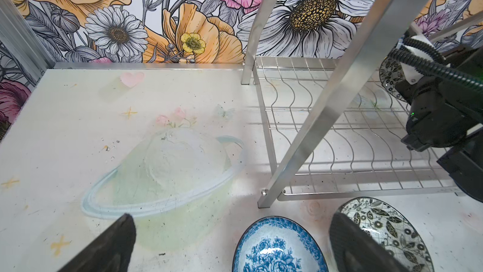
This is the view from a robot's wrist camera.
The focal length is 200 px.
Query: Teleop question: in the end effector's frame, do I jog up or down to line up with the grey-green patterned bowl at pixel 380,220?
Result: down
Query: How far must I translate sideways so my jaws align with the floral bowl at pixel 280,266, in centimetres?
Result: right: 7cm
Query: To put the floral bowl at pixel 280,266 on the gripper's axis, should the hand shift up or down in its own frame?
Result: down
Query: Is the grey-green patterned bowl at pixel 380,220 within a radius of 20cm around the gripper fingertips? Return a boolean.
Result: false
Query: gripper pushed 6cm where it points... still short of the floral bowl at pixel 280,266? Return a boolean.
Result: true
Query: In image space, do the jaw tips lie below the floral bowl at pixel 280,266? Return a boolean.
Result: false
